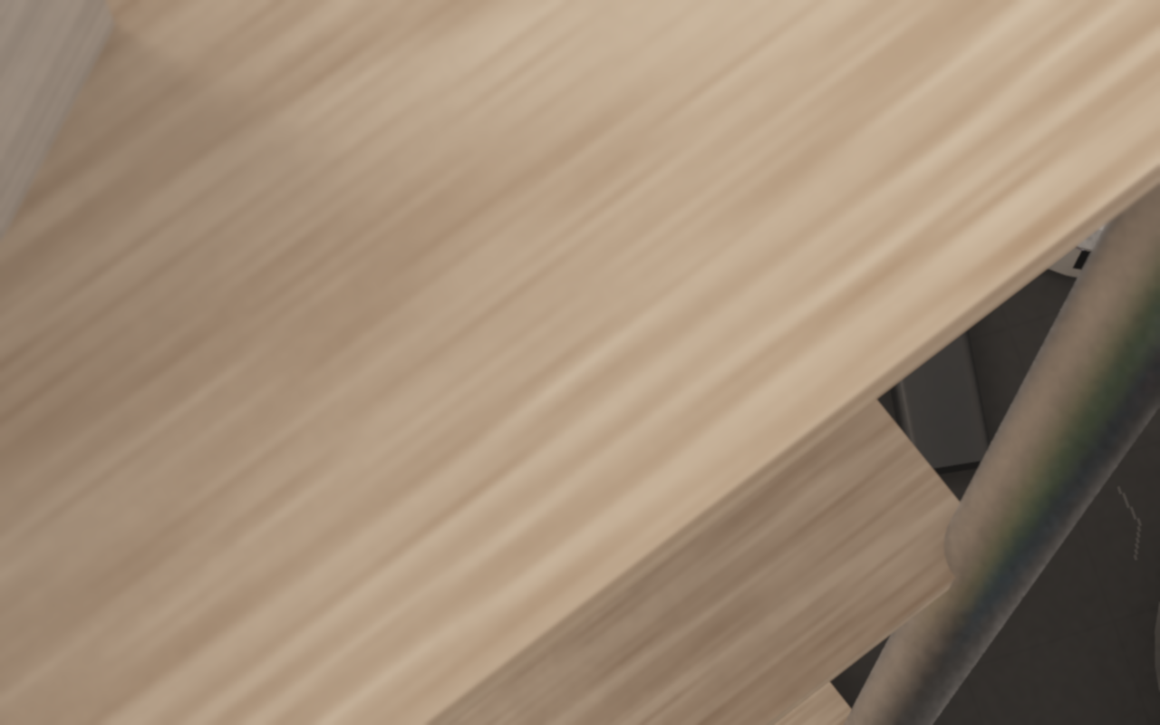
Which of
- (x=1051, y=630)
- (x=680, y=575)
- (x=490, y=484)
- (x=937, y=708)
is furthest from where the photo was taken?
(x=1051, y=630)

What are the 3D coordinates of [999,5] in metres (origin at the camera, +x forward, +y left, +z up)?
(0.340, -0.039, 0.033)

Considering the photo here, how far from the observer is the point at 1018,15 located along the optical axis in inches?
13.37

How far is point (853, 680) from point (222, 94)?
0.544 meters

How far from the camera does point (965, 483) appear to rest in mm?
875

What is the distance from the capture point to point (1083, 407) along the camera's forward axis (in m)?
0.454

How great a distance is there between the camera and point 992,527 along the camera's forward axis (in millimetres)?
544

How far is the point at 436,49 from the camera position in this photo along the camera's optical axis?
33.9 centimetres

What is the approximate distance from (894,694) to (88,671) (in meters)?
0.415

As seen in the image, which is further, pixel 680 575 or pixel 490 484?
pixel 680 575

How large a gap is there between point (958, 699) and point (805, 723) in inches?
1.55

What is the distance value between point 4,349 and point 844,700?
21.60 inches

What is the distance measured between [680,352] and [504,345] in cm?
1.6

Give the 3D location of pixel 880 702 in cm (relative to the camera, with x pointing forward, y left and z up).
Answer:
(74.7, -6.1, -7.0)

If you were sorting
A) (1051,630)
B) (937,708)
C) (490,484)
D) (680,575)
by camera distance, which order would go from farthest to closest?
(1051,630) > (937,708) > (680,575) > (490,484)

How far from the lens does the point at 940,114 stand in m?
0.338

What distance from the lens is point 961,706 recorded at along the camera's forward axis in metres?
0.863

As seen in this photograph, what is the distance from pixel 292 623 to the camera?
0.327 meters

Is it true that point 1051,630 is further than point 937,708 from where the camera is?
Yes

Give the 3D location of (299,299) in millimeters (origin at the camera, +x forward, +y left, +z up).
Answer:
(334, 26, 6)

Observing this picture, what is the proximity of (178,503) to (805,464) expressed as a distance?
27.7cm

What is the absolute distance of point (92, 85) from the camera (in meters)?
0.339

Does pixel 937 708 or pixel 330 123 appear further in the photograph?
pixel 937 708
